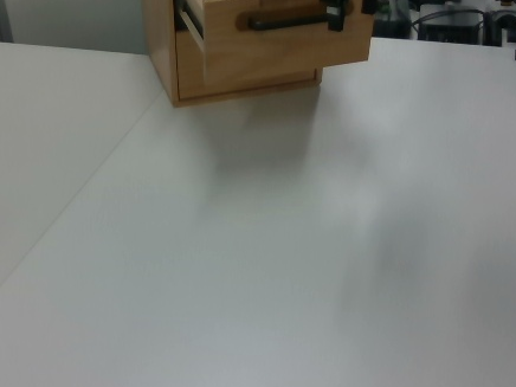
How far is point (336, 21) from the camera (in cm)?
103.8
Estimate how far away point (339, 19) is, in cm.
104.0
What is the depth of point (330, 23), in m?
1.045
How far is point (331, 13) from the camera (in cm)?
103.7
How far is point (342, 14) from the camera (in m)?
1.034
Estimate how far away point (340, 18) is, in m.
1.039
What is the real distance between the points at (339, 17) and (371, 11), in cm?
9.6
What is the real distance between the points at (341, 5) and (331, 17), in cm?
2.3
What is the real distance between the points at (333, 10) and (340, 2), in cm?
1.7
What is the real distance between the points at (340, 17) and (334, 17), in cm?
0.9
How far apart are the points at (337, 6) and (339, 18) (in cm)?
2.0
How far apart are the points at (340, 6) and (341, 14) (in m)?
0.012
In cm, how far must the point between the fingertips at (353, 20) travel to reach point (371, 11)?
4.3
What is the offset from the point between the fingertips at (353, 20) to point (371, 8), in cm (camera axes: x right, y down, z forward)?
3.2, -2.3, 1.9
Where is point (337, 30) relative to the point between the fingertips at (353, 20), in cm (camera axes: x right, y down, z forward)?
-3.1, 2.3, -3.2
